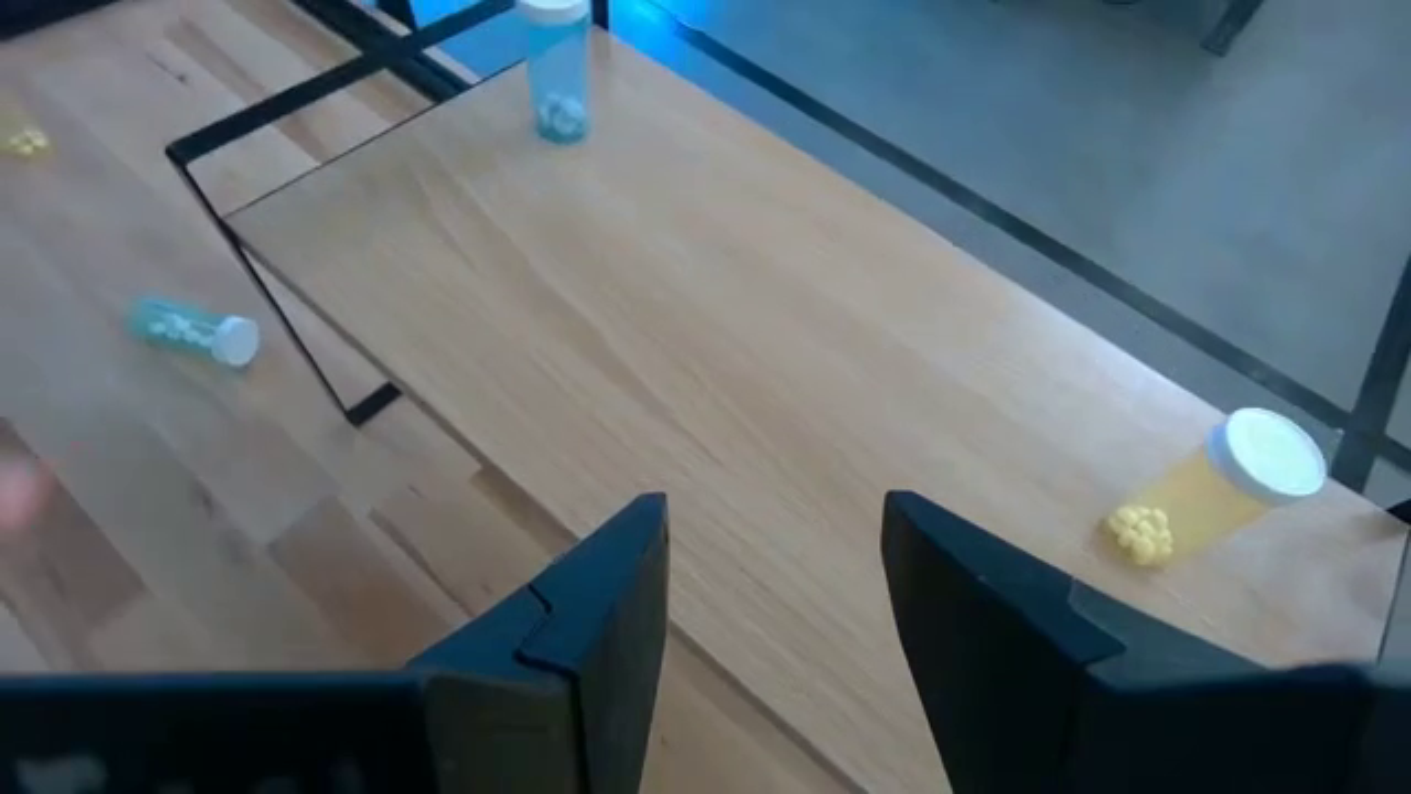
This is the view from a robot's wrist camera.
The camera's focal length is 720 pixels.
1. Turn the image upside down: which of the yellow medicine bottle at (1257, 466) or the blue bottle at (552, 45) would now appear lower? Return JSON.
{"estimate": "the blue bottle"}
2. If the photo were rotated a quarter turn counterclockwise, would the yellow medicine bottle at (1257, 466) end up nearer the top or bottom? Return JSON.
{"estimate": "top"}
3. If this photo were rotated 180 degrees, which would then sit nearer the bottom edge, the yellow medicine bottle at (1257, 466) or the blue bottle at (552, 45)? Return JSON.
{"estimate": "the blue bottle"}
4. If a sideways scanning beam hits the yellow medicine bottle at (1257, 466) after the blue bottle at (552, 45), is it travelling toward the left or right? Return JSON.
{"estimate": "right"}
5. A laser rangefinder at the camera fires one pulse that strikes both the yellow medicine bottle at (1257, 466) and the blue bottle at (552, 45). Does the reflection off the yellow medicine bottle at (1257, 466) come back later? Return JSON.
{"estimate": "no"}
